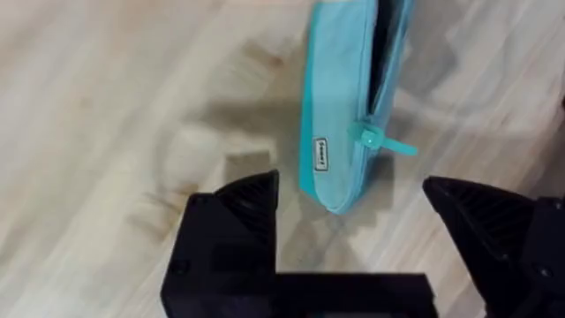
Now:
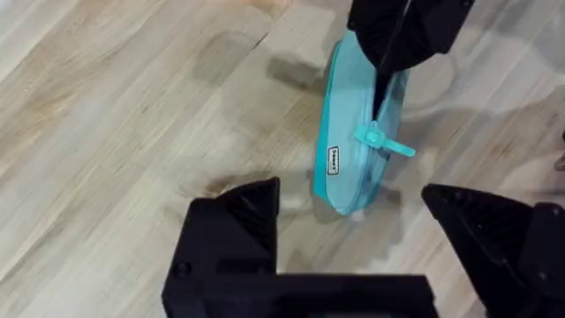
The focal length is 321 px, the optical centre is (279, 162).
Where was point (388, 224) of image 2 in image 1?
[380, 214]
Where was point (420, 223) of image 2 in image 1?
[413, 209]
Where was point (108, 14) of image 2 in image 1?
out of view
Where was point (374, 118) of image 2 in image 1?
[370, 112]
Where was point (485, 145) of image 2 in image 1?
[482, 119]
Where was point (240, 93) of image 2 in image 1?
[204, 75]
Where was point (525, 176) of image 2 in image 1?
[521, 150]
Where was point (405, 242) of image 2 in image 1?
[397, 230]
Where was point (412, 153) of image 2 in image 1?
[414, 151]
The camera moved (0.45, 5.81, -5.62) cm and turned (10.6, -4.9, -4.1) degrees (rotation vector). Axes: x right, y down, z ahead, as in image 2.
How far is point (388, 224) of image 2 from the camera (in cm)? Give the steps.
Match in image 1: (380, 214)
Lens distortion: small
Without the rotation = (380, 214) rotated by (-10.6, 4.9, 4.1) degrees = (411, 289)
Parallax in y = 289 - 224 = 65 px
Pixels from centre = 289 - 162 = 127 px
Depth = (focal length * move down - pixels from centre * move ahead) / parallax = (321 * 5.81 - 127 * (-5.62)) / 65 = (1865.01 - (-713.74)) / 65 = 2578.75 / 65 = 39.7 cm
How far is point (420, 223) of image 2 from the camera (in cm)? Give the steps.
Match in image 1: (413, 209)
Lens distortion: small
Without the rotation = (413, 209) rotated by (-10.6, 4.9, 4.1) degrees = (448, 287)
Parallax in y = 287 - 223 = 64 px
Pixels from centre = 287 - 162 = 125 px
Depth = (focal length * move down - pixels from centre * move ahead) / parallax = (321 * 5.81 - 125 * (-5.62)) / 64 = (1865.01 - (-702.5)) / 64 = 2567.51 / 64 = 40.1 cm
